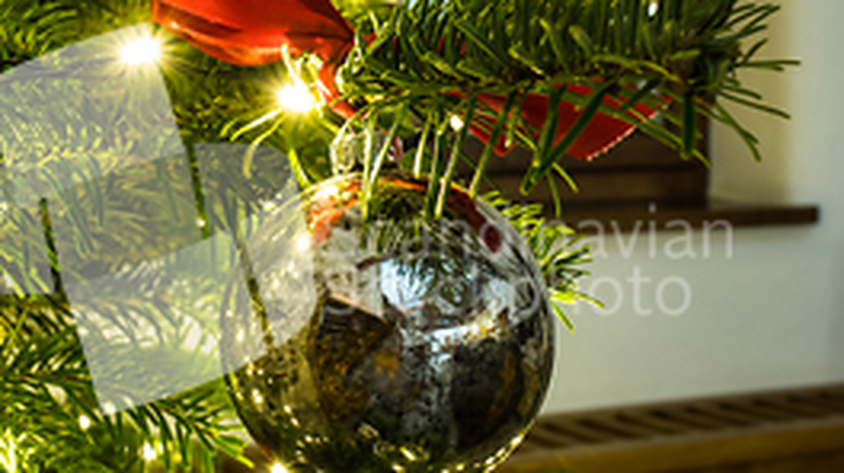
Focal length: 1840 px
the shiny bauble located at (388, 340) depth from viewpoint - 17.8 in.
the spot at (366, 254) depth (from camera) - 17.9 in.
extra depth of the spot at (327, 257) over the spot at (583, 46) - 2.5 in.
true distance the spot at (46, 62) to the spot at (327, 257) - 4.2 in.
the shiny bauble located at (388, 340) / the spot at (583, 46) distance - 3.8 in.
